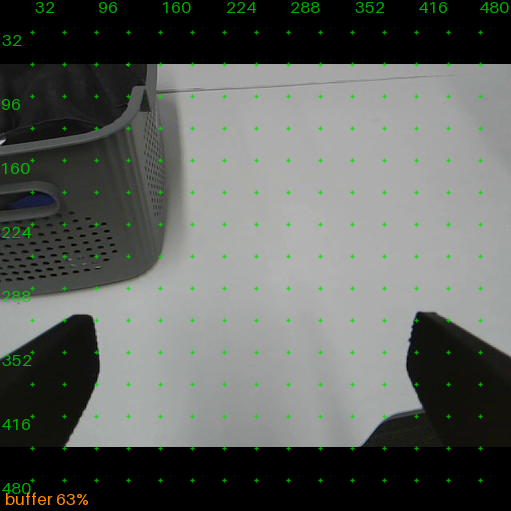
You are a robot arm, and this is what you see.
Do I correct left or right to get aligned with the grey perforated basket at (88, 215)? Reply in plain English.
From the hand's current position, the grey perforated basket at (88, 215) is to the left.

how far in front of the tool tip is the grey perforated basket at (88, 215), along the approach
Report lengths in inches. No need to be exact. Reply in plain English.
Projected onto the approach axis, the distance from the fingertips to the grey perforated basket at (88, 215) comes to 9 in.

